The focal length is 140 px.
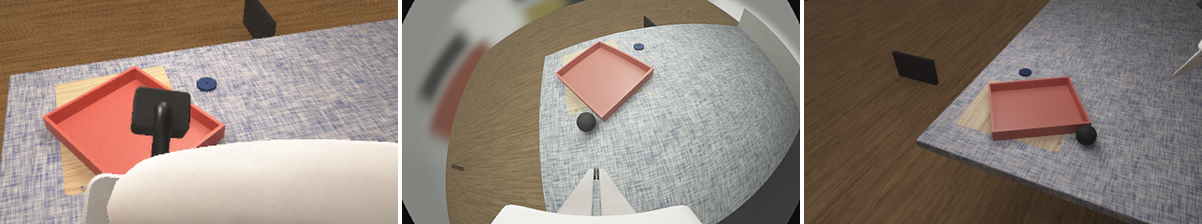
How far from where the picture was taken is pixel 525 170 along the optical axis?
4.142 feet

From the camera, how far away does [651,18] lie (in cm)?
210.4

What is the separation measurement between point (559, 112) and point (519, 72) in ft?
7.38

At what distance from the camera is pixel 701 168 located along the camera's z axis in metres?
0.29

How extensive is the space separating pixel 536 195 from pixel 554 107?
120.4cm

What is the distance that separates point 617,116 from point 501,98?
2362mm

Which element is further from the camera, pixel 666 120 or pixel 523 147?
pixel 523 147

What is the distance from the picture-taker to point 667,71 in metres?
0.46

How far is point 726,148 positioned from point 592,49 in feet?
2.14

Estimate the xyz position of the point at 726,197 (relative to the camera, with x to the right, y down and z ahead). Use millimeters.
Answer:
(380, 258, 219)

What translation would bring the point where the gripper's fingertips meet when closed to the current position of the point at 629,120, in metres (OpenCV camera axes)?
(0.091, -0.039, 0.265)

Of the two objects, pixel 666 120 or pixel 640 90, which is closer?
pixel 666 120

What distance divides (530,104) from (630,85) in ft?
5.30

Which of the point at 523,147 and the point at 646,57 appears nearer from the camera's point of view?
the point at 646,57

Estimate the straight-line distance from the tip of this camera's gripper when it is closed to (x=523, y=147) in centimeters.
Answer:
160.2

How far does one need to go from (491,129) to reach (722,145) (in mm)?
2557

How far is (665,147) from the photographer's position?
345 millimetres

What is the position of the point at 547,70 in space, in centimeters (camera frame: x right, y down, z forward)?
(-25.7, -20.0, 59.8)

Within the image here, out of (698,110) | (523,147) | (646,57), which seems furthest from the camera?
(523,147)

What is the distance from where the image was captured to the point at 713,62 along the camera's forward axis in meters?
0.43

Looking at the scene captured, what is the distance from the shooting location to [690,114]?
366 millimetres

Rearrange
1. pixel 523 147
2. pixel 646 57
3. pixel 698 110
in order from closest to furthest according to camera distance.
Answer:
1. pixel 698 110
2. pixel 646 57
3. pixel 523 147

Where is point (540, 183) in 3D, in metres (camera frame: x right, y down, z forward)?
(-0.629, 0.745, 1.167)

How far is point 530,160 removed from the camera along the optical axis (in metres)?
1.31

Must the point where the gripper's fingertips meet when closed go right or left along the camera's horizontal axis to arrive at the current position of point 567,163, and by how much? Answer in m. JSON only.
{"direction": "left", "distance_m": 0.096}

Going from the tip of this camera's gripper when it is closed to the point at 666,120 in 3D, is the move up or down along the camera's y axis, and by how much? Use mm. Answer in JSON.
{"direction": "up", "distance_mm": 41}

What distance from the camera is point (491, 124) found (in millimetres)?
1719
